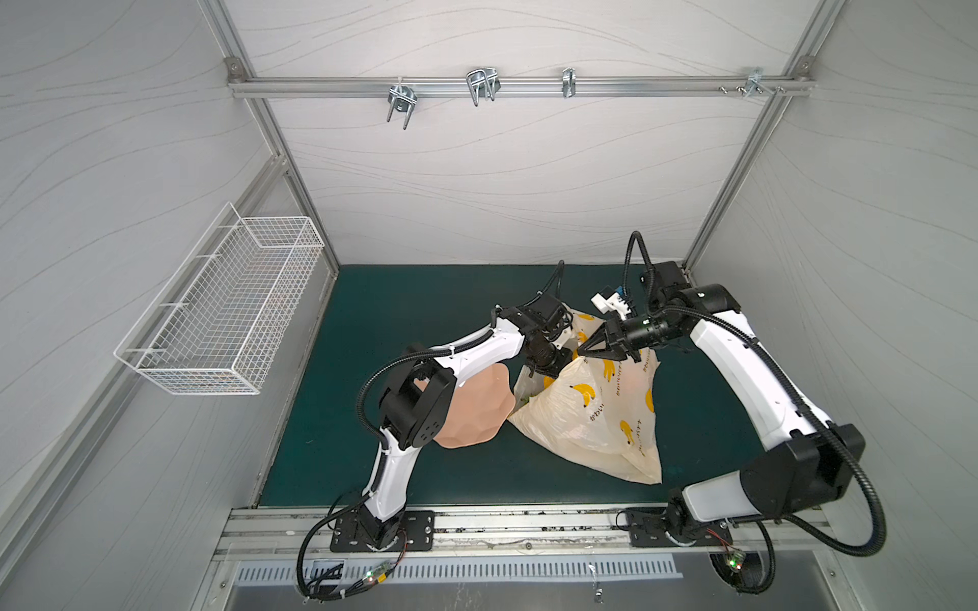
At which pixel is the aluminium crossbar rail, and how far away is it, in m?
(239, 86), 0.793 m
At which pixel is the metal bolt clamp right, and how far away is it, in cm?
(754, 83), 78.7 cm
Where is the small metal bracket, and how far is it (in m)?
(569, 85), 0.802 m
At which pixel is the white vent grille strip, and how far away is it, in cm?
(356, 570), 71.1 cm
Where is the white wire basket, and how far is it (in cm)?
(221, 319), 70.4 cm
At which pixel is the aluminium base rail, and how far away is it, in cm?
(249, 534), 76.1 cm
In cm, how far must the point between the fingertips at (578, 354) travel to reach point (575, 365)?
2.4
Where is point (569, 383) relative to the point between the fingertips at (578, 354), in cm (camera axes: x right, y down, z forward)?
-1.8, 5.6, -0.2
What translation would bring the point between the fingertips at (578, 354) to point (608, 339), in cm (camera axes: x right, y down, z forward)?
3.5, -3.8, -7.5
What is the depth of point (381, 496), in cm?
60.8
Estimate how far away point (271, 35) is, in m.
0.79
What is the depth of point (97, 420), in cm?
49.7
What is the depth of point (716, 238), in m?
1.14
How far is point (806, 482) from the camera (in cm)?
42.0
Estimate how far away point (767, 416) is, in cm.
45.4
